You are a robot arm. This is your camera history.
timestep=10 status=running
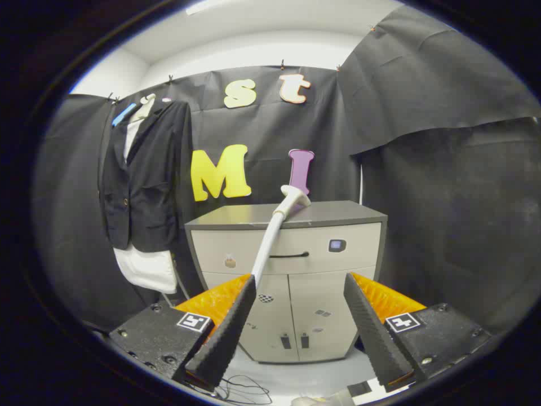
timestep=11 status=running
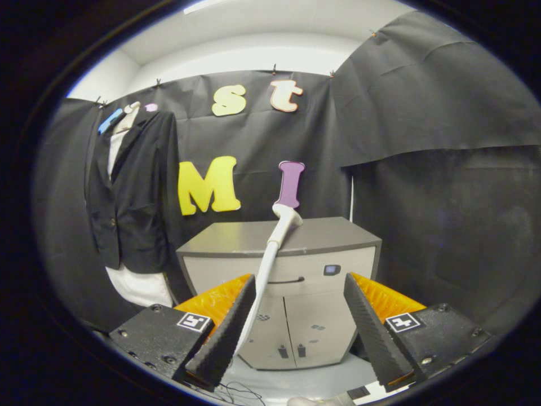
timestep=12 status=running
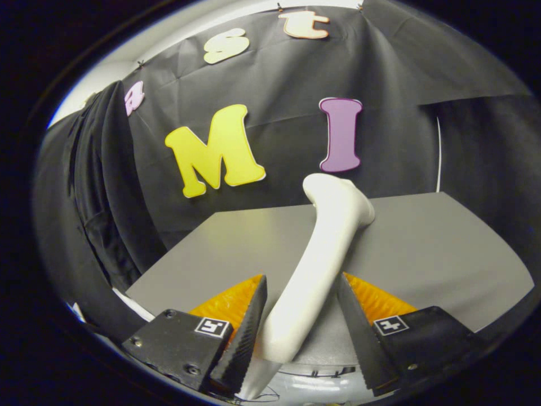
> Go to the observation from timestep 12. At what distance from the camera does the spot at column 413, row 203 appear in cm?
It's 23.6 cm away.
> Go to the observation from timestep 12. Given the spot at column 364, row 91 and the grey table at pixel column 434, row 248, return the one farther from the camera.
That's the spot at column 364, row 91.
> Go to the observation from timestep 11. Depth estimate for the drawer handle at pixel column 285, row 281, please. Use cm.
The depth is 40.7 cm.
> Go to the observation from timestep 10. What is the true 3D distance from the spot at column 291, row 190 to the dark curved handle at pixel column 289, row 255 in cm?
21.6 cm or so.
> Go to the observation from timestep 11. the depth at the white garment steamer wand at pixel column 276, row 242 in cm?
I'd estimate 39.3 cm.
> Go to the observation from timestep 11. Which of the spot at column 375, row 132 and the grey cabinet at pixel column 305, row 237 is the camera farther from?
The spot at column 375, row 132 is farther.
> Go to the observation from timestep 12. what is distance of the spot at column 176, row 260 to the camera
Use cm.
The camera is 24.9 cm from the spot at column 176, row 260.
